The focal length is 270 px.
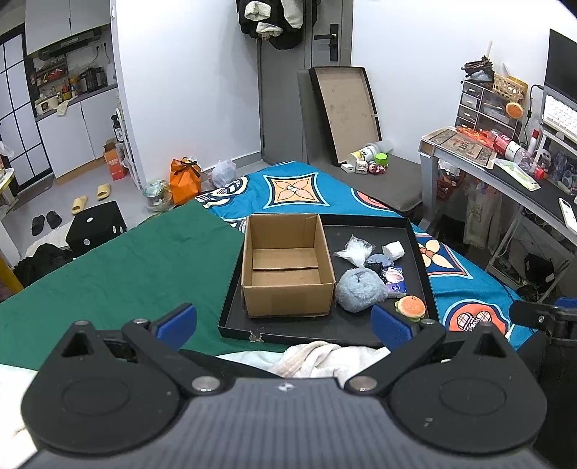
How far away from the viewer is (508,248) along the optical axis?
75.9cm

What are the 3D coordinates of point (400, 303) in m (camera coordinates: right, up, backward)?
(0.215, -0.116, -0.456)

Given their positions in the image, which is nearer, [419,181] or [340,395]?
[340,395]

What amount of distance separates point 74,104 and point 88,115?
0.190m

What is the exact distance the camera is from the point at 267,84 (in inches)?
60.96

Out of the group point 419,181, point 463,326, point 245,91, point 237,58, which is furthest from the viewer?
point 245,91

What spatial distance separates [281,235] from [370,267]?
198 mm

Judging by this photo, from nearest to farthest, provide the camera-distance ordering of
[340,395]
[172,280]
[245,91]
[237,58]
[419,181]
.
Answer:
1. [340,395]
2. [172,280]
3. [419,181]
4. [237,58]
5. [245,91]

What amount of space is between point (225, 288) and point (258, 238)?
0.414ft

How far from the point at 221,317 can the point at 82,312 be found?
35.1 cm

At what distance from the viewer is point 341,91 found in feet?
3.139

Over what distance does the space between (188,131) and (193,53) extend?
1.619 ft

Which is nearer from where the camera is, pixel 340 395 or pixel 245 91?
pixel 340 395

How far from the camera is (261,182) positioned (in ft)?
2.732

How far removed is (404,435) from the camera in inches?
1.55

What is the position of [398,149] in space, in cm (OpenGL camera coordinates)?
(51.7, 41.5, -108.7)

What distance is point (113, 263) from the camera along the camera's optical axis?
1.906 ft

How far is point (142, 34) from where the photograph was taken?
942 millimetres

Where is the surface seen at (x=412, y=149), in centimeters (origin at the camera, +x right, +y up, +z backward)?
(55.8, 39.9, -102.8)

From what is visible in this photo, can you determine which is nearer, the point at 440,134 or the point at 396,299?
the point at 396,299

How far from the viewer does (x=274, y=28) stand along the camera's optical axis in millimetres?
1018

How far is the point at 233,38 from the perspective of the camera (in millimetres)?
1281

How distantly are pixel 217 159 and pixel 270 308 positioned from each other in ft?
4.958
